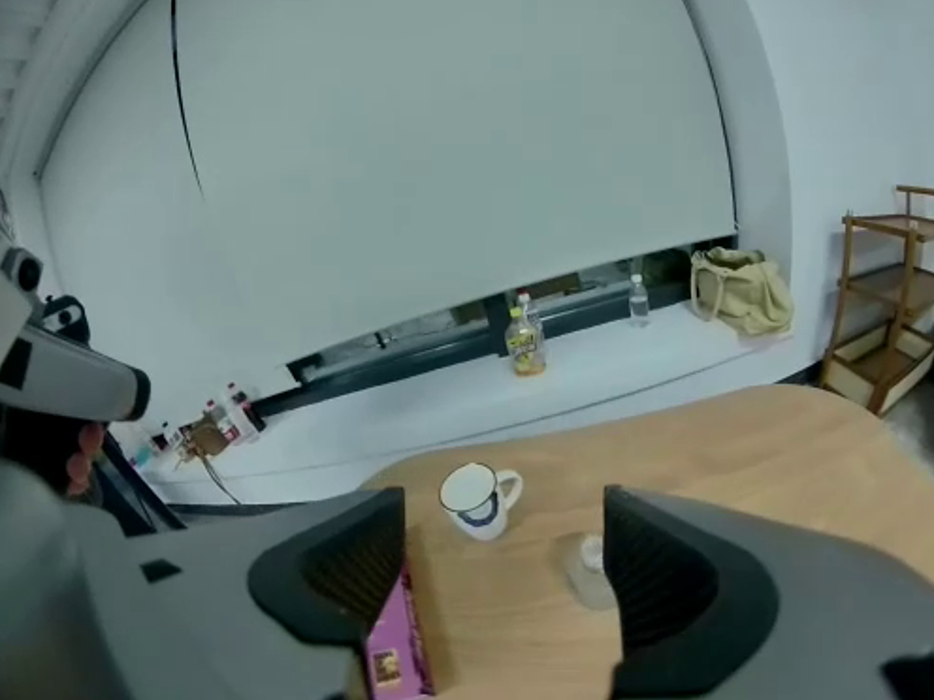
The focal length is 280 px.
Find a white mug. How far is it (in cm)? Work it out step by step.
Position in the image: (467, 488)
Edges: (462, 530), (491, 468)
Size in the image = sqrt((491 - 462)^2 + (530 - 468)^2) = 68 px
True size ≈ 8.6 cm
Distance = focal length * true size / size in the image = 280 * 8.6 / 68 = 35.4 cm
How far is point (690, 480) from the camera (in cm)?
33.9
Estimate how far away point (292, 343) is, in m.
0.881
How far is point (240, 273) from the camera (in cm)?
76.5
